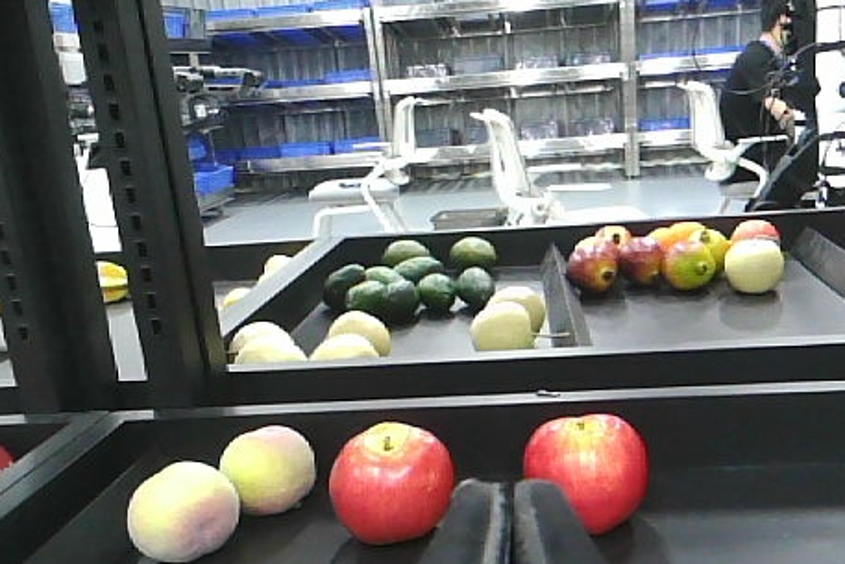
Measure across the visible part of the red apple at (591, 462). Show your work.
True size ~ 9.7 cm
Edges: (546, 421), (638, 504)
Size in pixels = sqrt((638 - 546)**2 + (504 - 421)**2) = 124 px
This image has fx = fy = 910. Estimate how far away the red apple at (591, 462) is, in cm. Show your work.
Depth = focal length * true size / size in pixels = 910 * 9.7 / 124 = 71.2 cm
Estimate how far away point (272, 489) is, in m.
0.771
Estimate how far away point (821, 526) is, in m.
0.707
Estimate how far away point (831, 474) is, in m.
0.790
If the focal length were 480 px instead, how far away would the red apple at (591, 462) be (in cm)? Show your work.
Depth = focal length * true size / size in pixels = 480 * 9.7 / 124 = 37.5 cm
